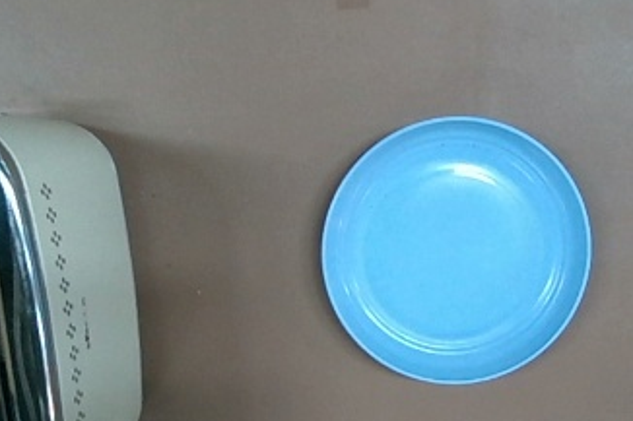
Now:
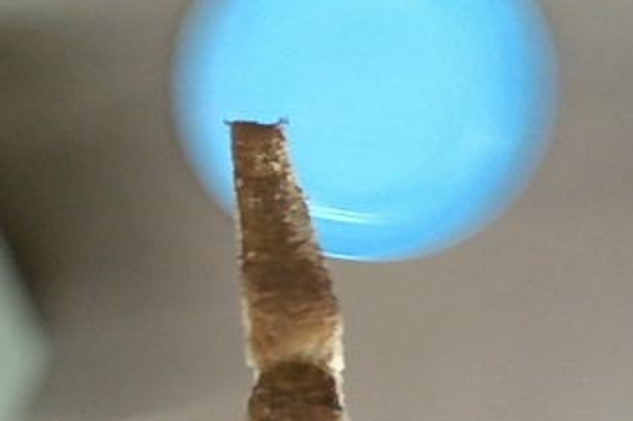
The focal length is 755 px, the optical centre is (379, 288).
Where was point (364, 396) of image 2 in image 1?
out of view
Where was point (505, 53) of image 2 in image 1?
[567, 237]
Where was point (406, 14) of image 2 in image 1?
[495, 196]
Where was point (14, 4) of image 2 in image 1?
[209, 140]
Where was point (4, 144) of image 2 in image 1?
[167, 240]
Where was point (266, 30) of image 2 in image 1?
[388, 189]
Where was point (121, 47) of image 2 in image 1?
[276, 184]
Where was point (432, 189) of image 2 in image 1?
[494, 338]
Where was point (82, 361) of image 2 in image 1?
out of view
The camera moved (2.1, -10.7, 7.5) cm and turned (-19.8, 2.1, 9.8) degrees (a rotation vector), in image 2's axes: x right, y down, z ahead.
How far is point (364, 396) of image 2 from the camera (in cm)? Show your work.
Same point in image 1: out of view, so can't triangulate
Depth ≈ 56.1 cm
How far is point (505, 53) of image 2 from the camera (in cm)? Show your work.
Same point in image 1: (567, 237)
Lens distortion: small
With the camera's turn undone = (567, 237) rotated by (19.8, -2.1, -9.8) degrees = (518, -73)
Disparity in y = -73 − 53 = -126 px
Pixels from centre = -73 − 288 = -361 px
Depth = (focal length × move down − pixels from centre × move ahead) ÷ disparity = (755 × (-10.7) − (-361) × 7.5) ÷ (-126) = (-8078.5 − (-2707.5)) ÷ (-126) = -5371 ÷ (-126) = 42.6 cm
